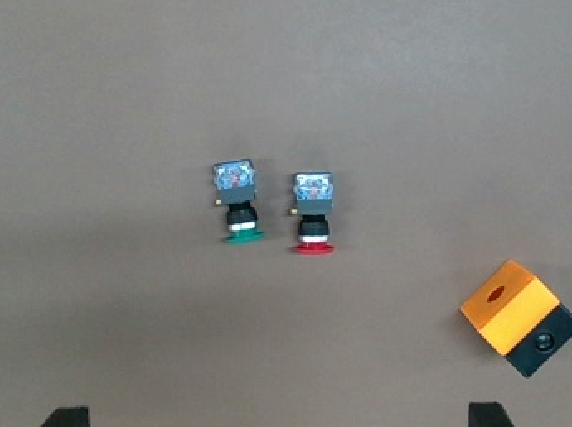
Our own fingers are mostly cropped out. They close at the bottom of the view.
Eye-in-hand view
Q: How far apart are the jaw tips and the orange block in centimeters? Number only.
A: 44.7
